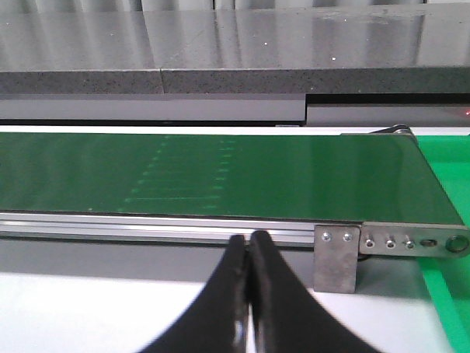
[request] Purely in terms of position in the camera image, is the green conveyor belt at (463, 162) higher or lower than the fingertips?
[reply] higher
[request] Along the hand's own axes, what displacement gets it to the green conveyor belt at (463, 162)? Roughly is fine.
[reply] 26 centimeters right; 10 centimeters down; 33 centimeters forward
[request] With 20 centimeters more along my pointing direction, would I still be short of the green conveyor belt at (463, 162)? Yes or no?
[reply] yes
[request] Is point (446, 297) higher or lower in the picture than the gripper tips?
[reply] lower
